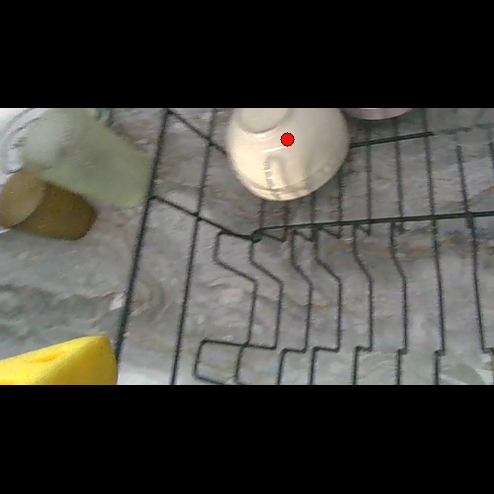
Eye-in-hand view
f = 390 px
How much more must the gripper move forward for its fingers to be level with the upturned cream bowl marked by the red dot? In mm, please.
235 mm
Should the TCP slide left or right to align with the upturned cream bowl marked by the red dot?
Left
